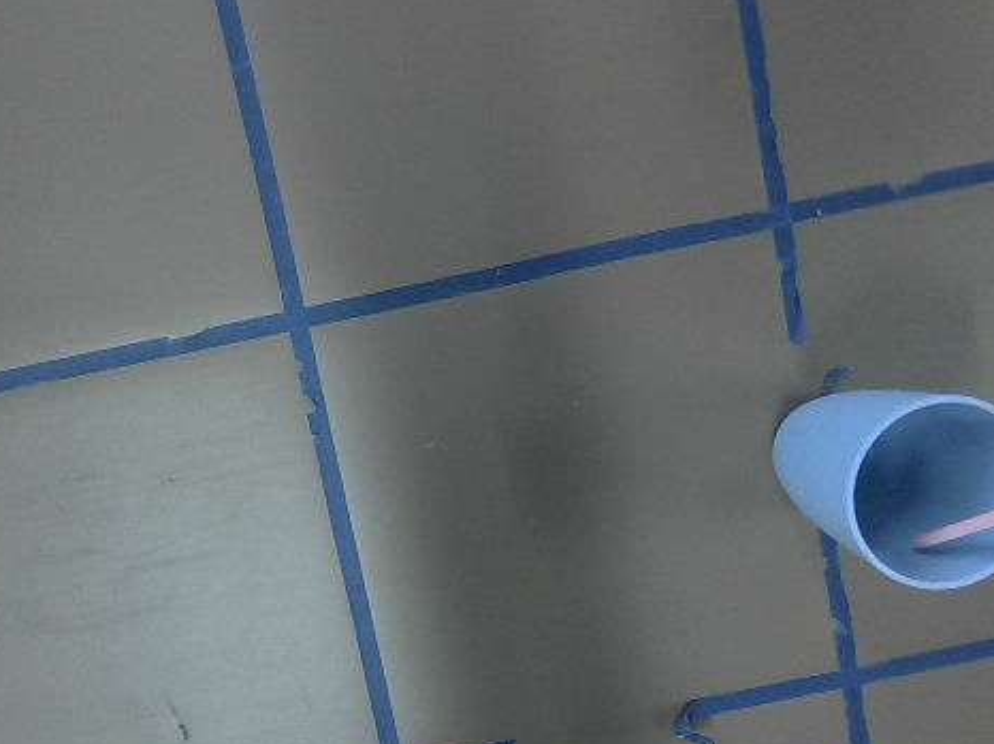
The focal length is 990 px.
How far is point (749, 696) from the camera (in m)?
0.51
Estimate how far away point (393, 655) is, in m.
0.51
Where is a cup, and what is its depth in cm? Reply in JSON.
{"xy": [901, 495], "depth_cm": 47.4}
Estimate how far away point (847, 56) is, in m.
0.47
